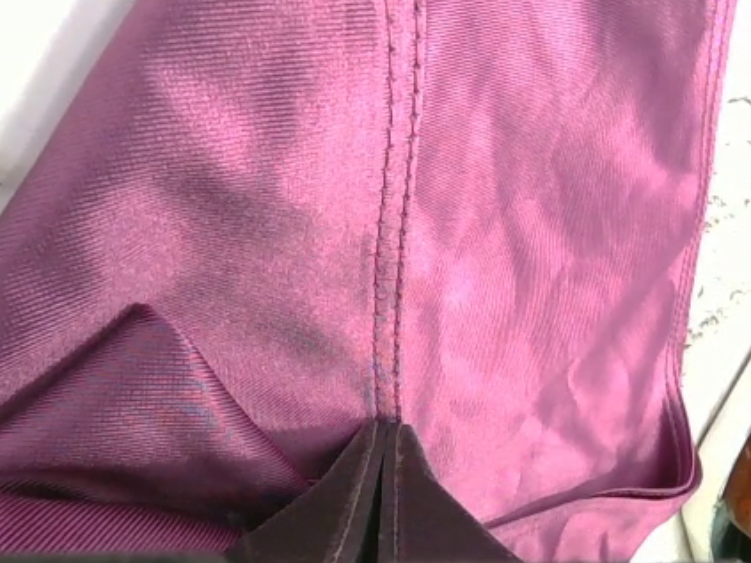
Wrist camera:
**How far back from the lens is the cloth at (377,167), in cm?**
13.0

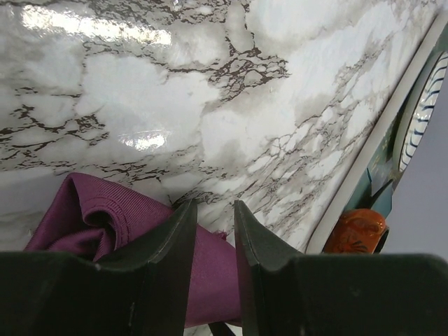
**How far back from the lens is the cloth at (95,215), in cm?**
10.3

